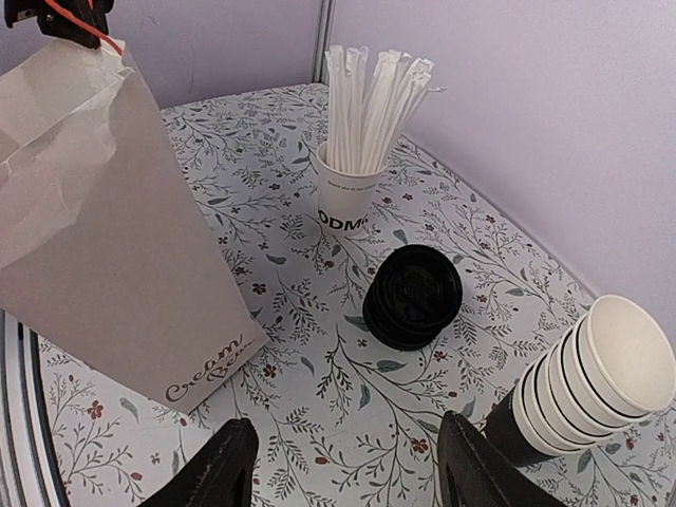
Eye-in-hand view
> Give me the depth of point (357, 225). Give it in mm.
474 millimeters
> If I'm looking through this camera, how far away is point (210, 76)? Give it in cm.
77 centimeters
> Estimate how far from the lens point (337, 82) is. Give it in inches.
16 inches
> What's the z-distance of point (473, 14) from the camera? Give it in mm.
506 millimeters
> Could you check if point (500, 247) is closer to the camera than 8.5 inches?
no
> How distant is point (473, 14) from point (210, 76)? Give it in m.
0.61 meters
